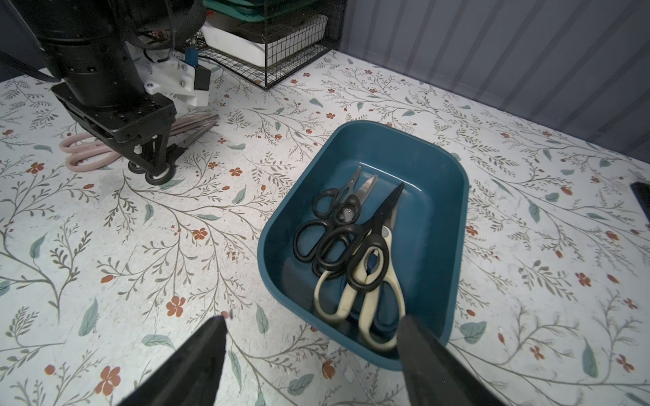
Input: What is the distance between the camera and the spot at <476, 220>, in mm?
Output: 315 millimeters
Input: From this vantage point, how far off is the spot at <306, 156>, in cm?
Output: 36.3 centimeters
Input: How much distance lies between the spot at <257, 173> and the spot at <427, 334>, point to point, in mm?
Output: 295 millimeters
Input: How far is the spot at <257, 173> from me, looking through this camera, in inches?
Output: 13.1 inches
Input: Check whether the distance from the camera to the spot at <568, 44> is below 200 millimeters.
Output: no
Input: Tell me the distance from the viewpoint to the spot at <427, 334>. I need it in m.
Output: 0.077 meters
